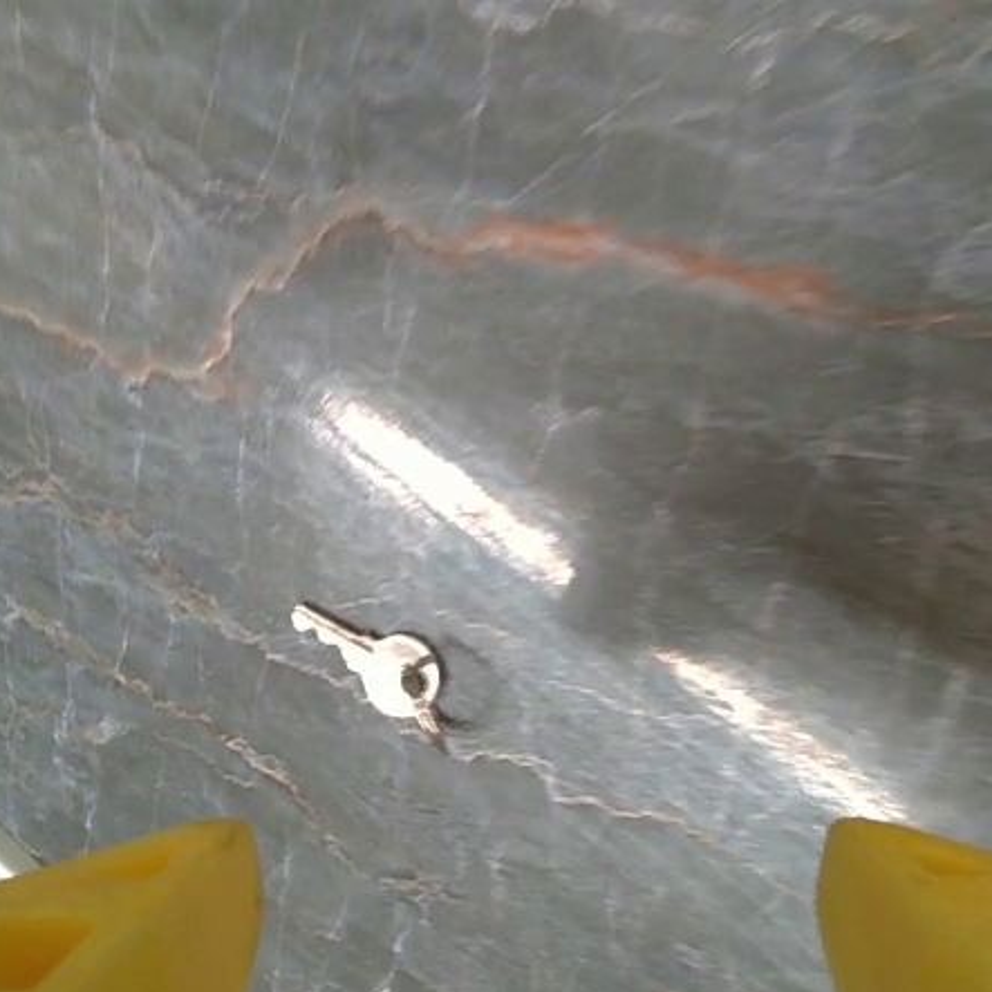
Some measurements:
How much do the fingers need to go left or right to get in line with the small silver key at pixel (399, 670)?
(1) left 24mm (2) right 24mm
(1)
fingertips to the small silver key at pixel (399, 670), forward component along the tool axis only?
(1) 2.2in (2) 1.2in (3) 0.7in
(1)
